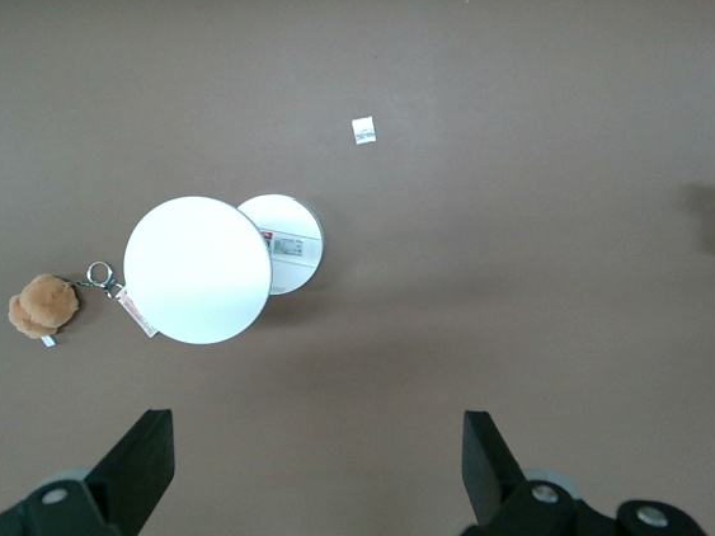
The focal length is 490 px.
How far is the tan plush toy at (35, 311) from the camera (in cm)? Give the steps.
Actual size ≈ 7.7 cm
Edge pixels: (18, 328), (68, 283)
Size in pixels = √((68 - 18)² + (328 - 283)²) = 67 px
Depth = focal length · actual size / size in pixels = 490 · 7.7 / 67 = 56.3 cm
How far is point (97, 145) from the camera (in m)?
0.591
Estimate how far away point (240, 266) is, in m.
0.379
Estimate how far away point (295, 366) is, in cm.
61.5
